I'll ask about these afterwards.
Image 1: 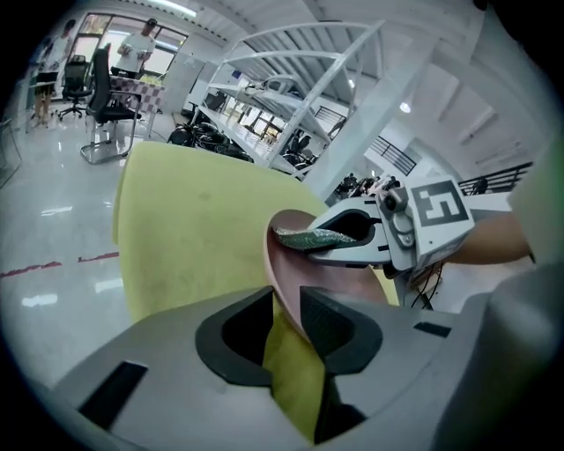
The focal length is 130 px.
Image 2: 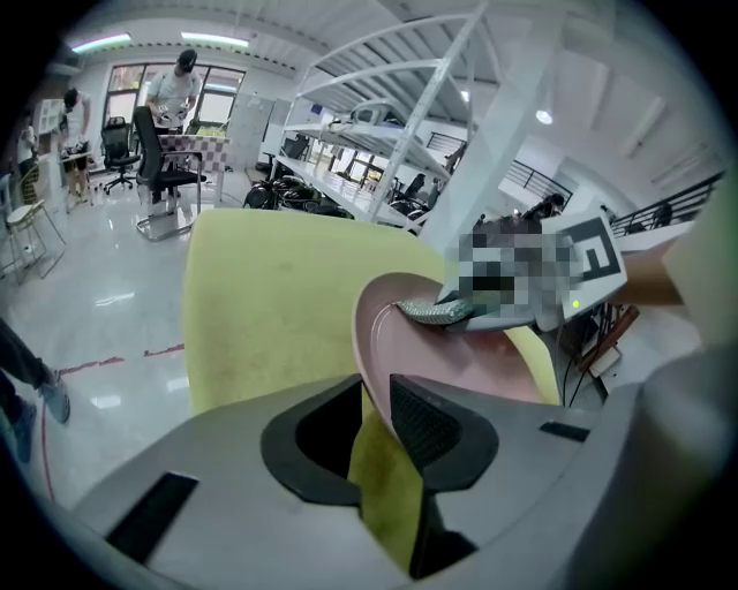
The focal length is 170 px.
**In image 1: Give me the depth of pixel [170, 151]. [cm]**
20.5 centimetres.

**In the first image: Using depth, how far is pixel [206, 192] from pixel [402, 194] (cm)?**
26.8 centimetres.

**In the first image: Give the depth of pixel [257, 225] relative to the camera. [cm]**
21.2 centimetres.

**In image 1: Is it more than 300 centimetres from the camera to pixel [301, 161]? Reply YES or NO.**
NO.

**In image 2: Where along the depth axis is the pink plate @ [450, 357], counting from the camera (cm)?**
16.6 centimetres.

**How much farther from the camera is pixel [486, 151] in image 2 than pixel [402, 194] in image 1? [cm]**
61.6 centimetres.

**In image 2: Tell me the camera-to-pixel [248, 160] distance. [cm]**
326.2 centimetres.

